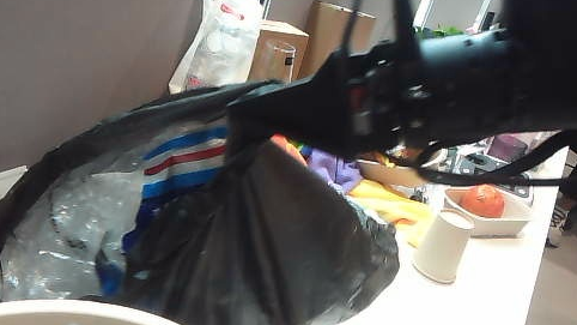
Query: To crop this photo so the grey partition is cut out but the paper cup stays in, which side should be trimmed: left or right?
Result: left
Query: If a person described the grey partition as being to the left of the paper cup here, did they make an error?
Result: no
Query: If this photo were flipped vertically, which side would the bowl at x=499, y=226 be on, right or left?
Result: right
